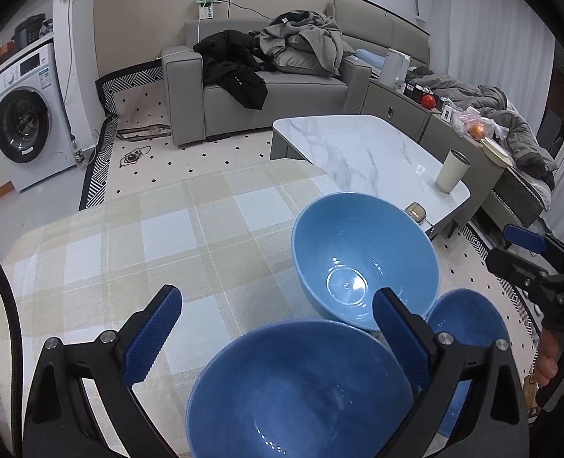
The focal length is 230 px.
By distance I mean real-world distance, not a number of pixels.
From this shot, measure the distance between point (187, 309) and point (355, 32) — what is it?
3230 millimetres

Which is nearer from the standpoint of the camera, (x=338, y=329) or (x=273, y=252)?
(x=338, y=329)

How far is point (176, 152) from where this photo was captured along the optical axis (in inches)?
59.83

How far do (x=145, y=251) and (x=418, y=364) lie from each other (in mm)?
389

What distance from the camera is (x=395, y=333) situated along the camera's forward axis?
90 mm

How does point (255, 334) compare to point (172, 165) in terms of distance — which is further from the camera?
point (172, 165)

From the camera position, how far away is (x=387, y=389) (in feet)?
0.565

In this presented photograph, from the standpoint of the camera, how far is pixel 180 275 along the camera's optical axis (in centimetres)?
32.4

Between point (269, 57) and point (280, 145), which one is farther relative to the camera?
point (269, 57)

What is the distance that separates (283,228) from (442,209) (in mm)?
709

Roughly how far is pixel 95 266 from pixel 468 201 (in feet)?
5.821

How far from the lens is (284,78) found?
62.08 inches

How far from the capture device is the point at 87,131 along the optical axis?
3.960 feet

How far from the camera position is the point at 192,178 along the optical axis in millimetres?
469

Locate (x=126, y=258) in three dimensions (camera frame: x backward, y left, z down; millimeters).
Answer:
(-323, 257, 52)

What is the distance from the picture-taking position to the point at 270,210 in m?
0.437

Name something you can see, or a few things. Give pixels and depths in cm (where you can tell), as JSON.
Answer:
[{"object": "smaller deep-blue bowl", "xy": [468, 320]}, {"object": "lighter sky-blue bowl", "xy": [366, 259], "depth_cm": 35.1}, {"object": "pale yellow-and-white checked cloth", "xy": [138, 255], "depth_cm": 33.2}]

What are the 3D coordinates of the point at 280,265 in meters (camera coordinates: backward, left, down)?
(-0.362, 0.003, 0.056)
